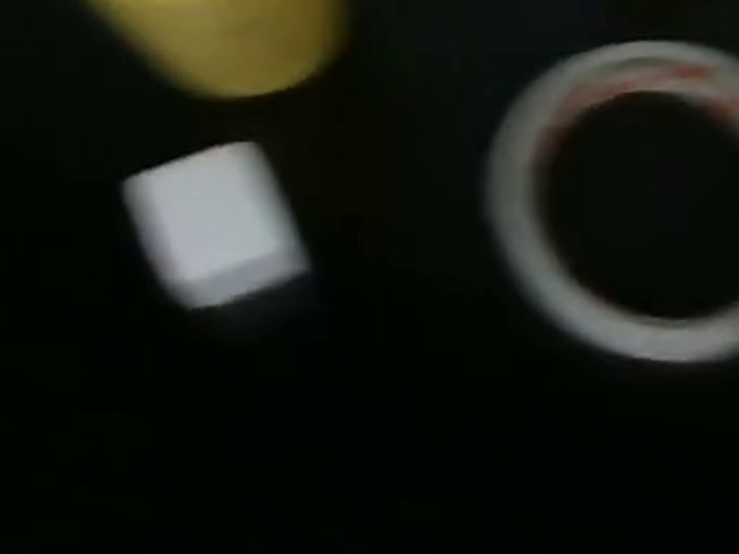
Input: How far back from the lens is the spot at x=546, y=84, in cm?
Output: 42 centimeters
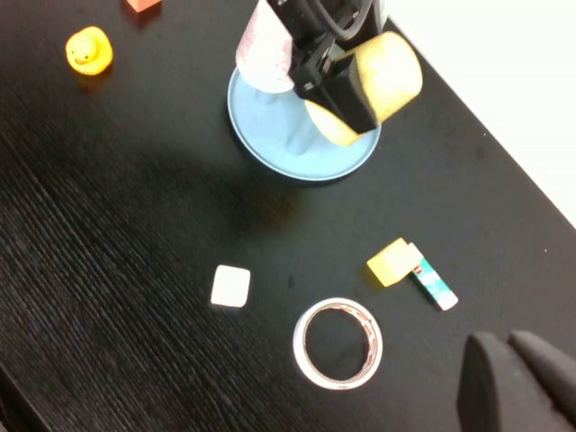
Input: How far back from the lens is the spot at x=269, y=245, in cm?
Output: 60 centimeters
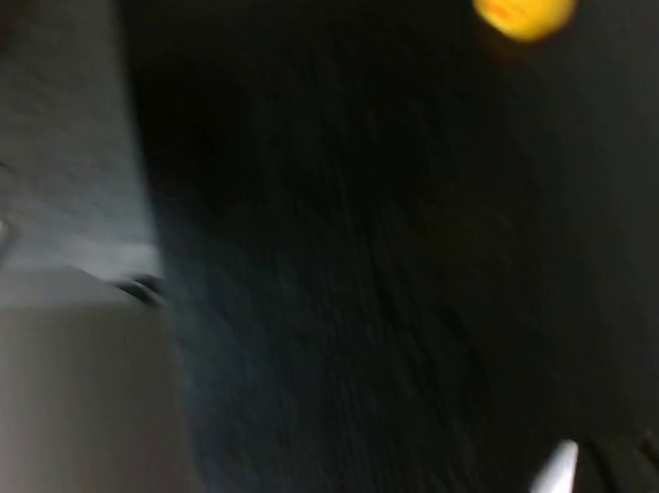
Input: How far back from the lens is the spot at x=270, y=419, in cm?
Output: 47 centimeters
